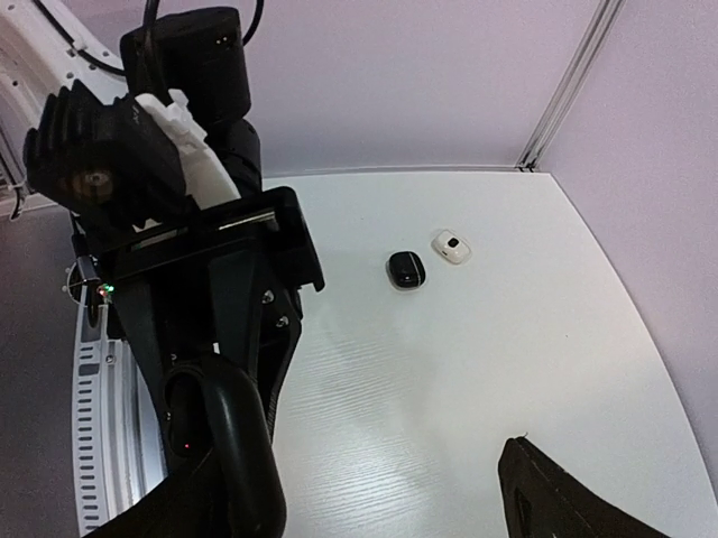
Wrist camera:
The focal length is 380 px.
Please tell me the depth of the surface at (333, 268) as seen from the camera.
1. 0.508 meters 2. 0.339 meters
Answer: 1.
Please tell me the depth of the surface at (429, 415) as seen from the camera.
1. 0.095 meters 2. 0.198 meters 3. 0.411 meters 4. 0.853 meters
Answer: 3.
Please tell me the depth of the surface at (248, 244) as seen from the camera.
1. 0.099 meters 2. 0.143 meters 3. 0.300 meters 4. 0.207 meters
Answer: 2.
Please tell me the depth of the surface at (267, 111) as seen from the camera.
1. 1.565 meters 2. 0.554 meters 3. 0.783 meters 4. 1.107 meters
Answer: 2.
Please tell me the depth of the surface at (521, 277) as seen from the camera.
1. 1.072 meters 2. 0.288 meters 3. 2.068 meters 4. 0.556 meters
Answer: 4.
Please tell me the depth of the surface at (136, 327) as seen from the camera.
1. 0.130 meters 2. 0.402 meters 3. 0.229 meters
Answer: 1.
